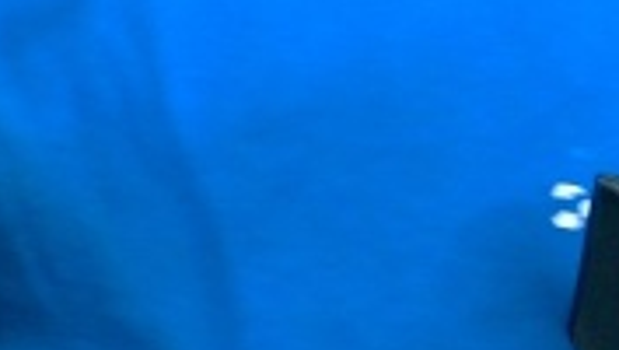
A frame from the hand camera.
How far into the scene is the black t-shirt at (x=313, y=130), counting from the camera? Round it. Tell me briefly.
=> I don't see any black t-shirt in this image.
Checking: how far is the blue T-shirt at (x=274, y=106) from my camera right now? Round it. Tell me briefly.
=> Maybe 0.10 m.
